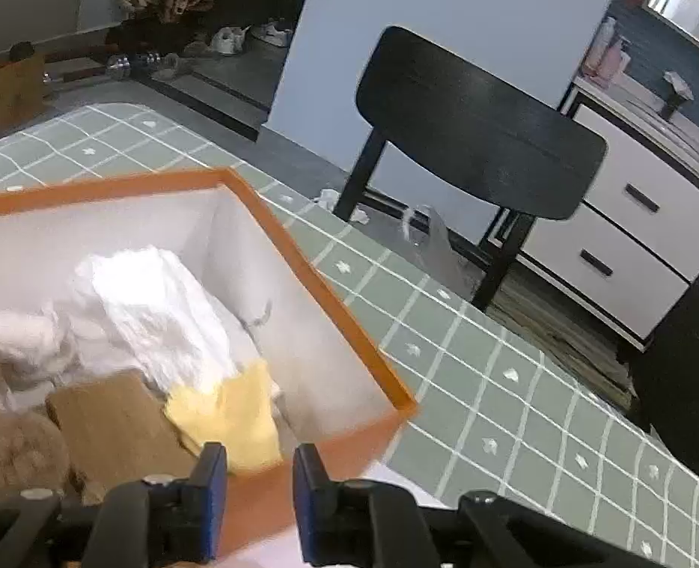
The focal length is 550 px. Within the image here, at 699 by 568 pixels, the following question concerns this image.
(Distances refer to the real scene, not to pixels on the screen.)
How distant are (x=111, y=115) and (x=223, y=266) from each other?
12.80 inches

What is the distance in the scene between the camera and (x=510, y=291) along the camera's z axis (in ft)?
6.512

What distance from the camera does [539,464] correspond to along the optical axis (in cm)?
43.3

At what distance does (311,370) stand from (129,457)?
0.391ft

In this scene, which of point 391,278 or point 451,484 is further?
point 391,278

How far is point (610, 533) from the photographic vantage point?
1.321 ft

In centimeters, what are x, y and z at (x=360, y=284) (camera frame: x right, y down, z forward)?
(1.0, 0.0, 51.8)

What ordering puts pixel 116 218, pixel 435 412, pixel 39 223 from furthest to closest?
pixel 435 412 > pixel 116 218 > pixel 39 223

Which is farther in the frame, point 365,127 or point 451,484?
point 365,127

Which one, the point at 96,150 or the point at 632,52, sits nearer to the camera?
the point at 96,150

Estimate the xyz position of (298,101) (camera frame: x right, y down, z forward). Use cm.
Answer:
(-17.4, -67.7, 200.1)

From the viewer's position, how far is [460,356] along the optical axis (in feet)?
1.616

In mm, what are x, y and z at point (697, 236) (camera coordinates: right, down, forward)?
(1170, -176, 1613)

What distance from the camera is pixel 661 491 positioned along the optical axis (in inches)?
18.26

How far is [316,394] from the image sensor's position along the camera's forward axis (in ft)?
1.093

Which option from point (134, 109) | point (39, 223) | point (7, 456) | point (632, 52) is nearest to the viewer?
point (7, 456)

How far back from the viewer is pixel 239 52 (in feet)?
9.250

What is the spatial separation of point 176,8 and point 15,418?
8.813 feet

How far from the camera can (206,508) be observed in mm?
94

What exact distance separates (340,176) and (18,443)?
1.872 meters

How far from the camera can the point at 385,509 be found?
0.294 ft

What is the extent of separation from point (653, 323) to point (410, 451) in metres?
1.776

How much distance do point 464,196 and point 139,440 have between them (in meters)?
1.728
